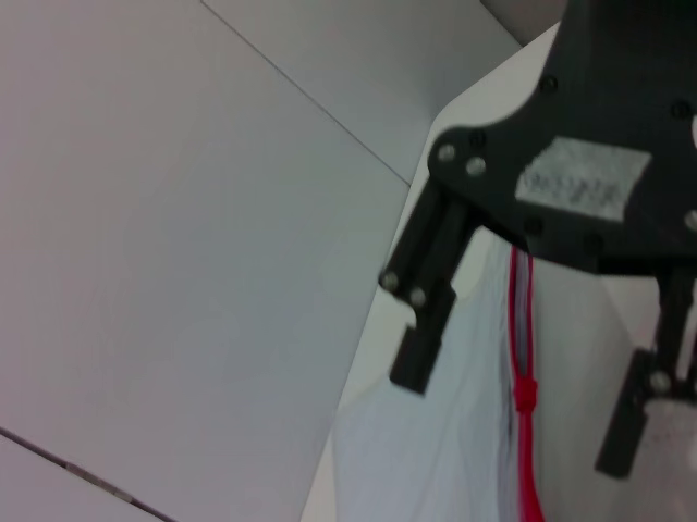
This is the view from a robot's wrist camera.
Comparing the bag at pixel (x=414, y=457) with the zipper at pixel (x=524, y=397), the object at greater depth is the bag.
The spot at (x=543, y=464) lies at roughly 36.6 cm from the camera.
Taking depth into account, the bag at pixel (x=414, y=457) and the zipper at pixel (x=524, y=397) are 13.0 cm apart.
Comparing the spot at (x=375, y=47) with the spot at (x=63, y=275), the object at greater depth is the spot at (x=375, y=47).
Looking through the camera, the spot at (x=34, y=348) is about 45.9 cm away.
